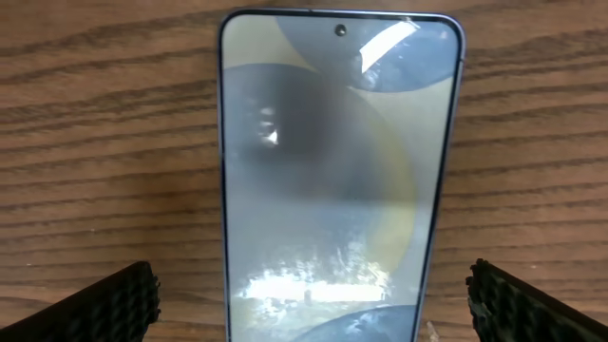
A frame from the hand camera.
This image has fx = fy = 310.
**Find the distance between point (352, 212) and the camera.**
11.1 centimetres

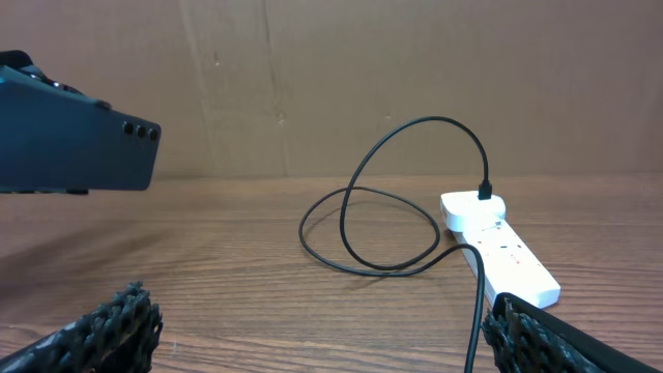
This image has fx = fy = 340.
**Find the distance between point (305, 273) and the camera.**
39.4 centimetres

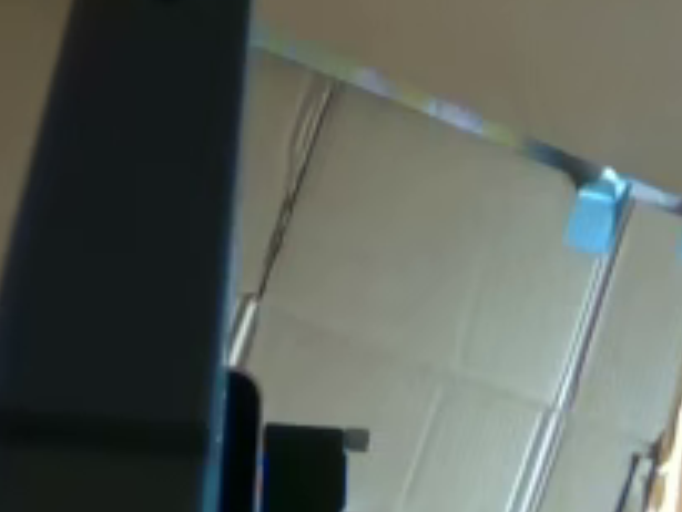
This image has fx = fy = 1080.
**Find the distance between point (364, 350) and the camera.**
99.9 centimetres

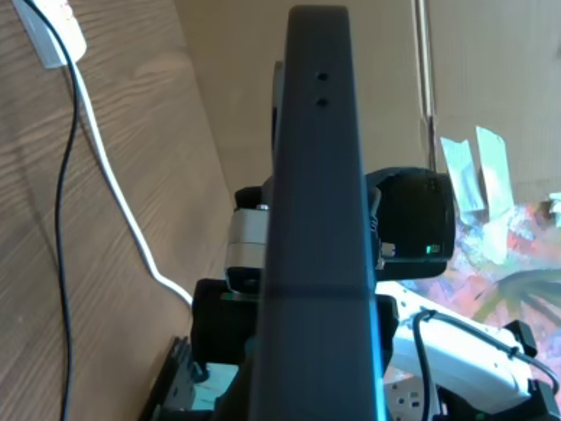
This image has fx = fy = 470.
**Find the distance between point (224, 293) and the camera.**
22.9 centimetres

